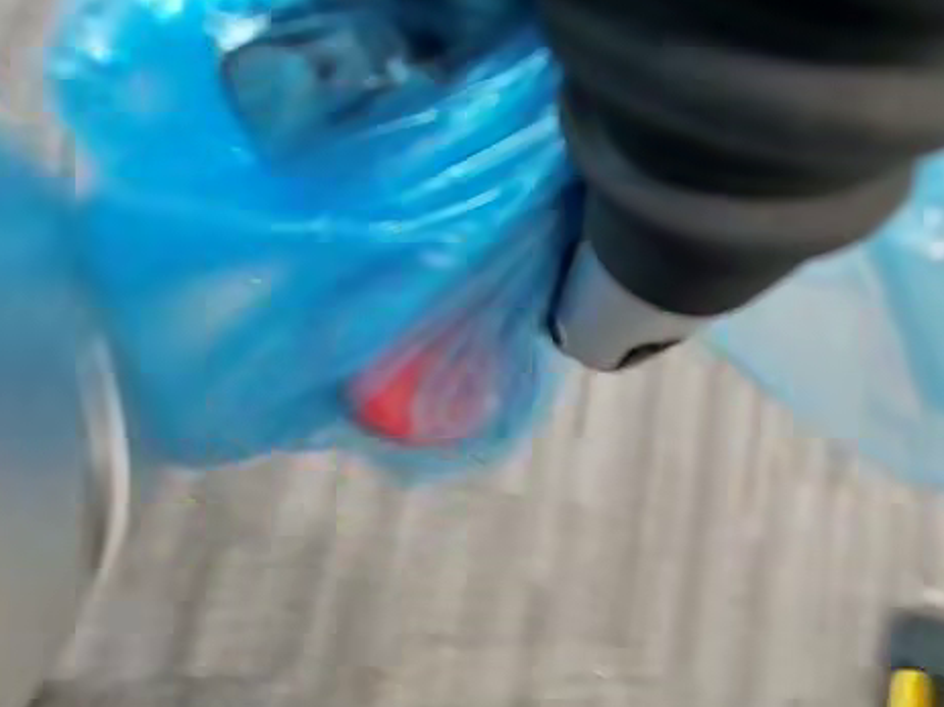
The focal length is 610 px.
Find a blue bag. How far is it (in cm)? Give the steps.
Position in the image: (247, 198)
Endpoints: (83, 215), (572, 200)
Apparent size = √((572 − 83)² + (215 − 200)²) = 489 px
Actual size ≈ 6.8 cm
Distance from the camera = focal length × actual size ÷ apparent size = 610 × 6.8 ÷ 489 = 8.5 cm
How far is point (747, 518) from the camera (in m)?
0.933
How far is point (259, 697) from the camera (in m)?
0.546
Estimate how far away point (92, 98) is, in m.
0.081
